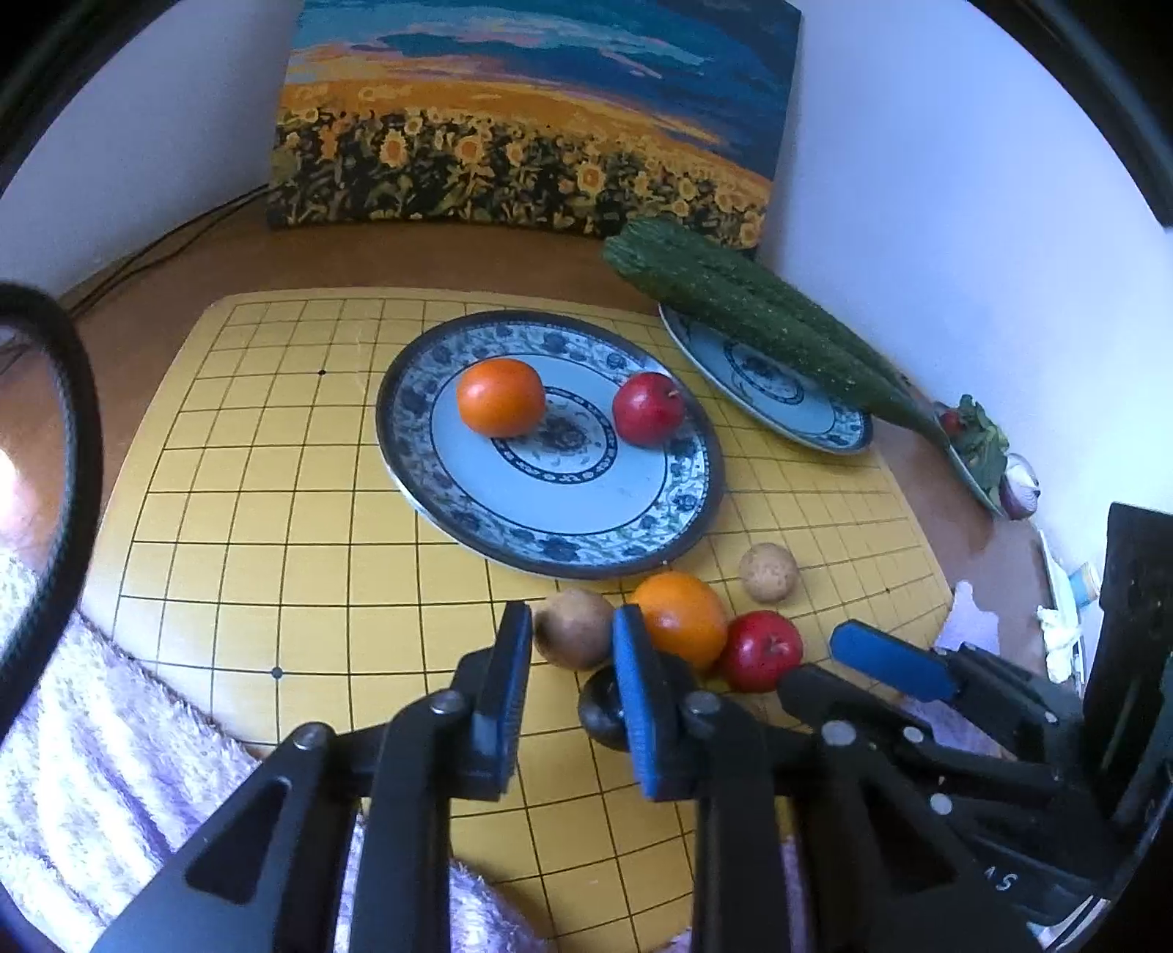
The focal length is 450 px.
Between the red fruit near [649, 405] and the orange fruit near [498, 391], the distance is 63 mm.
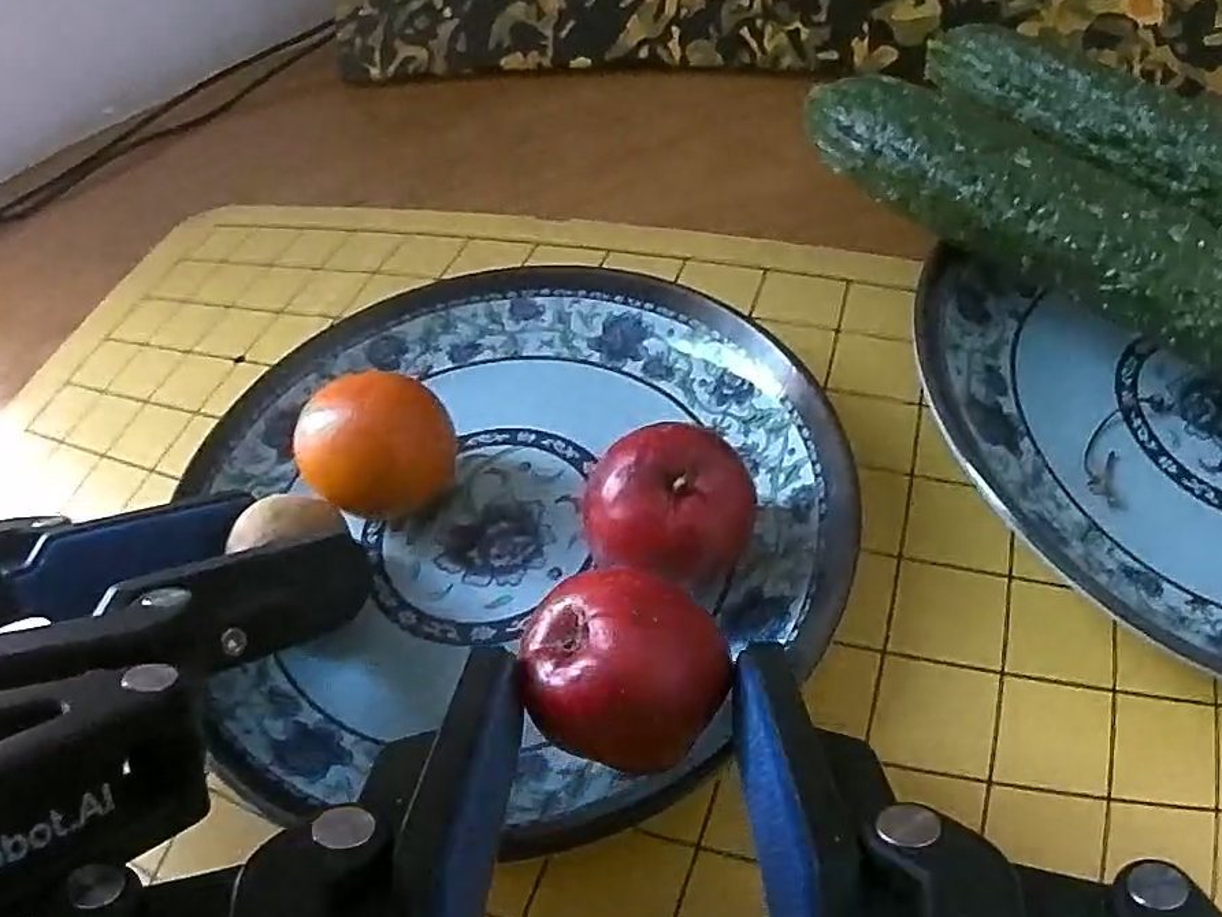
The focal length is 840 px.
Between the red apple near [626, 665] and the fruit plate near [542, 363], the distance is 111 mm.
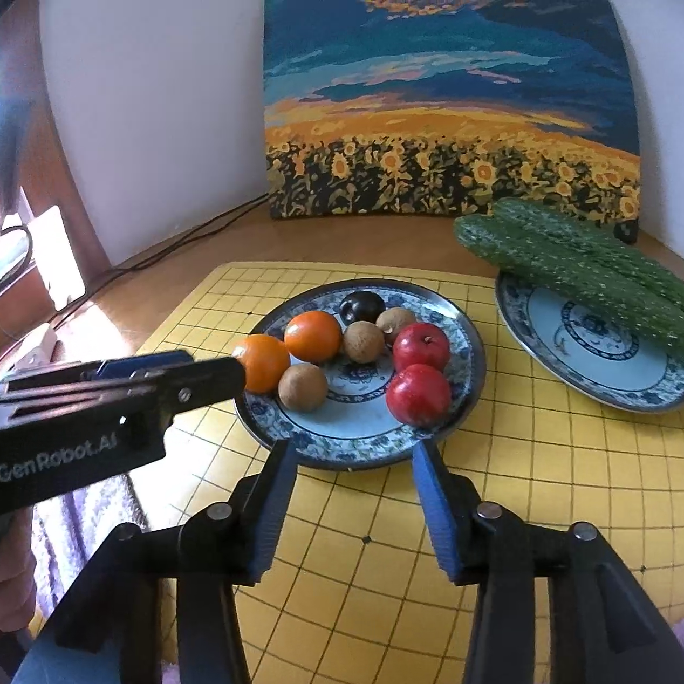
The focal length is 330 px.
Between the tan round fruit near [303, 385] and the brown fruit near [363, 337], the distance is 44 mm.
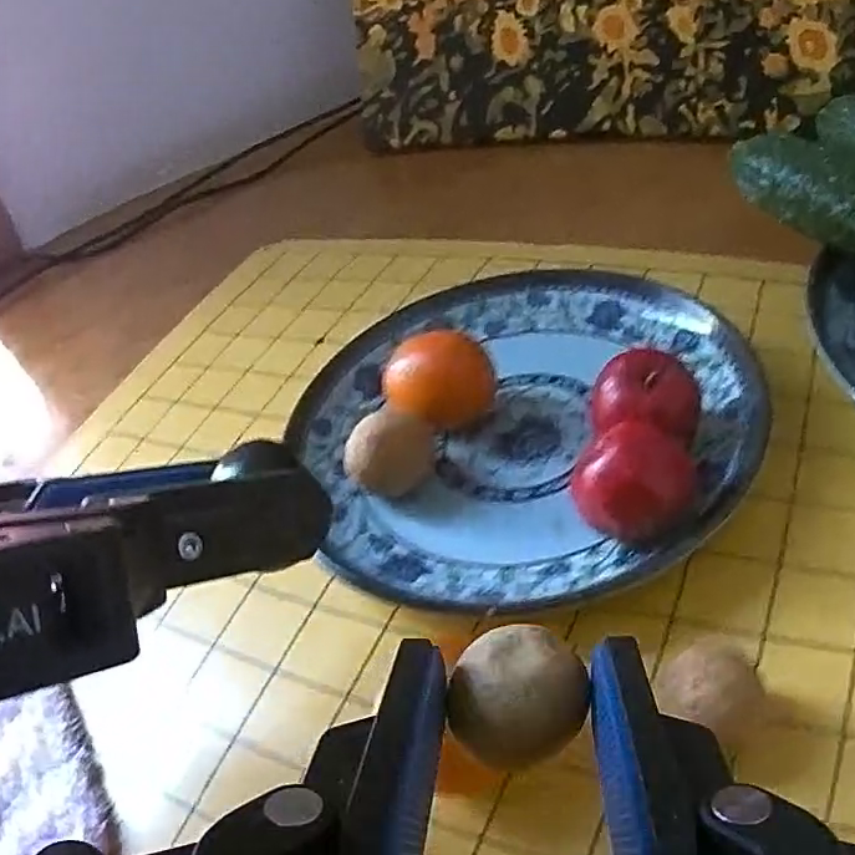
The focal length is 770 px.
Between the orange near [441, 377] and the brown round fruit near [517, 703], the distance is 129 mm.
